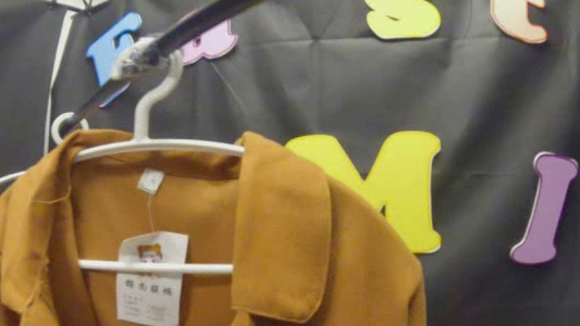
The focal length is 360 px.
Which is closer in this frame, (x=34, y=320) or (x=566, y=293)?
(x=34, y=320)

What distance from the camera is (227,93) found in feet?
2.830

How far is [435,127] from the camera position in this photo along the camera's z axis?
741 mm

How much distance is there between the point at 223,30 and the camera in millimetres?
920

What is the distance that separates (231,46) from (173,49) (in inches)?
29.08

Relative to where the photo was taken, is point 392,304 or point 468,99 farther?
point 468,99

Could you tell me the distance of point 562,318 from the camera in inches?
23.71

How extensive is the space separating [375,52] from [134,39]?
731 mm

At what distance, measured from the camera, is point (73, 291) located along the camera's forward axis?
0.216 metres

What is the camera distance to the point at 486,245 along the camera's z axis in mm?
666

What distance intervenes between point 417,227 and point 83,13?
1.422 m

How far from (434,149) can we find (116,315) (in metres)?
0.692

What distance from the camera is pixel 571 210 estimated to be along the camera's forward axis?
24.90 inches

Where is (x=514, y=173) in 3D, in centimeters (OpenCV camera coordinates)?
(50.1, 0.3, 67.2)

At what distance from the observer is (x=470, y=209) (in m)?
0.685

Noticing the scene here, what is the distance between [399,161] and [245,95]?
40.9cm

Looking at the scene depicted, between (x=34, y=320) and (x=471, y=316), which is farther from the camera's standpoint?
(x=471, y=316)

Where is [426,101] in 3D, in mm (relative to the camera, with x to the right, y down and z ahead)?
(313, -171, 764)

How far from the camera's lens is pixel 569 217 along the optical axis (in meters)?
0.633

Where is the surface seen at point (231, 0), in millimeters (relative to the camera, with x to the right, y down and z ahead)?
(-29, -99, 165)

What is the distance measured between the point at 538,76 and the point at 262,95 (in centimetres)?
71.4

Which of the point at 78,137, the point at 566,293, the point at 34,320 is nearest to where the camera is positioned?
the point at 34,320

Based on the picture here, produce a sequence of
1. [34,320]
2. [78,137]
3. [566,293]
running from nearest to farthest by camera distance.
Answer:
[34,320] → [78,137] → [566,293]
